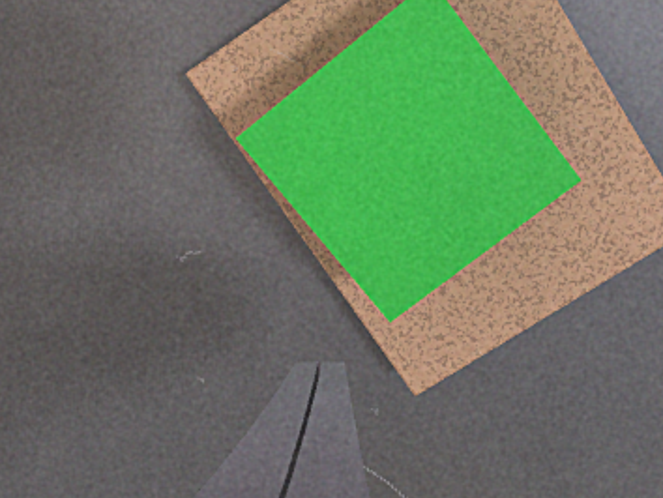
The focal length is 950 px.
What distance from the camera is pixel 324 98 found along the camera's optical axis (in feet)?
0.615

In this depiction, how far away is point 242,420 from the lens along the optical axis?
289 millimetres

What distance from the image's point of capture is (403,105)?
18.6 cm

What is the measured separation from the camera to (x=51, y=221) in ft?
0.914

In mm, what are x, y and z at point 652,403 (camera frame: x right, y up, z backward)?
(95, -46, -275)

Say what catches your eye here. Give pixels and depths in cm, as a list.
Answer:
- box (540, 72): 22.9 cm
- block (409, 154): 18.9 cm

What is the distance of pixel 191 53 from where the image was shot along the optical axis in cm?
26.2

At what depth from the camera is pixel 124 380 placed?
29.0cm

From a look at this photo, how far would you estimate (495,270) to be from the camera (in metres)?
0.243

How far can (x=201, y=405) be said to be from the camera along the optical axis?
289mm
